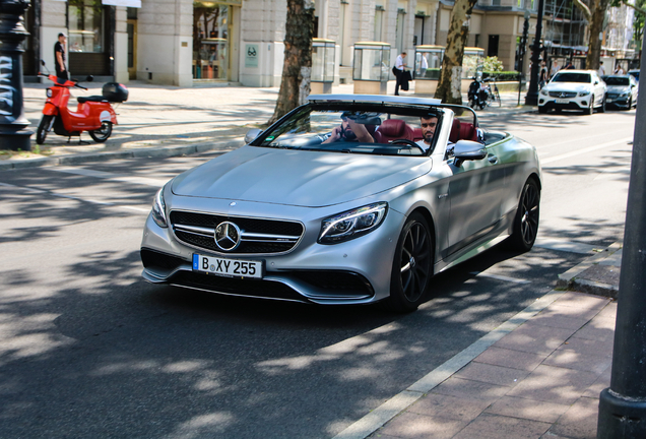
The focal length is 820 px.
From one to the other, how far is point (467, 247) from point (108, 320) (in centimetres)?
291

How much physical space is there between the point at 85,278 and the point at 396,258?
8.41 ft

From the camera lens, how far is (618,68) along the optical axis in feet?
203

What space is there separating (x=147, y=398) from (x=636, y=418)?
2.30 metres

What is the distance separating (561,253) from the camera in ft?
26.5

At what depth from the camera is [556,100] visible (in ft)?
99.5

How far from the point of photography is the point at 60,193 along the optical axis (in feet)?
34.1

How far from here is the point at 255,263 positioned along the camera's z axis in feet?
17.0

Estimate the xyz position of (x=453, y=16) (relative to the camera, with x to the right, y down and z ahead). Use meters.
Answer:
(4.05, -6.29, 25.58)

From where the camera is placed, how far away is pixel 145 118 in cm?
2047

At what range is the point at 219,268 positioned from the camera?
207 inches

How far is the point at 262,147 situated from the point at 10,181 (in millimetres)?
5895

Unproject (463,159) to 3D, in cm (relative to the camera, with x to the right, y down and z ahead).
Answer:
(110, -47, 643)

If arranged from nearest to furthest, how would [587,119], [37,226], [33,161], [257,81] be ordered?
[37,226]
[33,161]
[587,119]
[257,81]

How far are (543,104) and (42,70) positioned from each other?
58.6 feet

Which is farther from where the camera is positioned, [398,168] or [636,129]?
[398,168]

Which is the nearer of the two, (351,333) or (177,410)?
(177,410)

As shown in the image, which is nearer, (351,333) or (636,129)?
(636,129)

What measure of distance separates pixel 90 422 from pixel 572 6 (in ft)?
266

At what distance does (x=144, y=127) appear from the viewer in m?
18.3

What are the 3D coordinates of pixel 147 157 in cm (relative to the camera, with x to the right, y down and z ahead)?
(-312, -111, 1467)

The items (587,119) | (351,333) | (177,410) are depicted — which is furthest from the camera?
(587,119)

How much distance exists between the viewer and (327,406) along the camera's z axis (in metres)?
4.14
